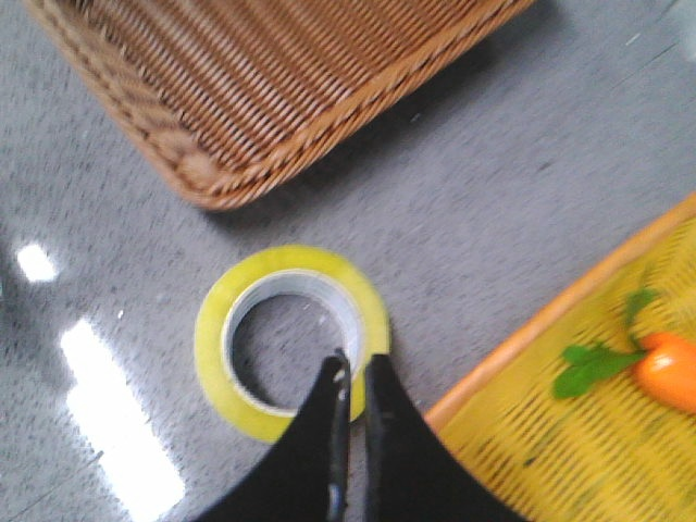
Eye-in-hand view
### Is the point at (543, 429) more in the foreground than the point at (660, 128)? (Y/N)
Y

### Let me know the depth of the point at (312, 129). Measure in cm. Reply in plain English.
The point at (312, 129) has a depth from the camera of 32.7 centimeters.

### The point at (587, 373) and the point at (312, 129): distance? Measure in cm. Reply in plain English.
The point at (587, 373) and the point at (312, 129) sit about 23.7 centimeters from each other.

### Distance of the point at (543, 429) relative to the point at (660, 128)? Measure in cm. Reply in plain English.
The distance of the point at (660, 128) from the point at (543, 429) is about 27.8 centimeters.

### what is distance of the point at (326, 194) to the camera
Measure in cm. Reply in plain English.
The point at (326, 194) appears at a camera distance of 38.5 centimeters.

